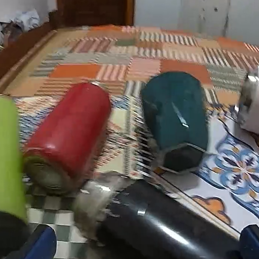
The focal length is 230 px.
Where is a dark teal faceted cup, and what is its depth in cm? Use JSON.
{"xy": [176, 125], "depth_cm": 19.2}
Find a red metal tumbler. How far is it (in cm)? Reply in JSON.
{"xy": [69, 139], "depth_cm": 17.8}
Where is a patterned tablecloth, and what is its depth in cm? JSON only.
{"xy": [245, 165], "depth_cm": 23.7}
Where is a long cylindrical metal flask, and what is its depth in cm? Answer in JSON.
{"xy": [177, 243], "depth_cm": 11.0}
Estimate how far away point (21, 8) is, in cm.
152.2
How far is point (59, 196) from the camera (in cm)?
19.7
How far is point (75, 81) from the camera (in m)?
0.69
